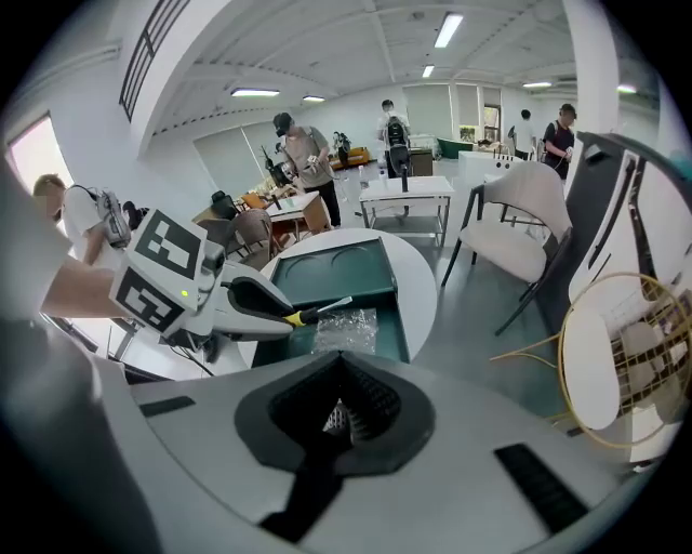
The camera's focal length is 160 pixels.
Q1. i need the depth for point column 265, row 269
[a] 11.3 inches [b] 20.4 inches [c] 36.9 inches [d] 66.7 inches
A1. b

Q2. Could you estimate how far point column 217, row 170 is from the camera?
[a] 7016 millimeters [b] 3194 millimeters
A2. b

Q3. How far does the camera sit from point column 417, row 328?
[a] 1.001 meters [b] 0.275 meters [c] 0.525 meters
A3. b

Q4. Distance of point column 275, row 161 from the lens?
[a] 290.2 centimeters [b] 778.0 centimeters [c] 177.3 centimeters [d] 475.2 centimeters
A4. d

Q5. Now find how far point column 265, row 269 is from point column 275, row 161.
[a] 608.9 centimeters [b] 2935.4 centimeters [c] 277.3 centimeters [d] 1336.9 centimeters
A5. a

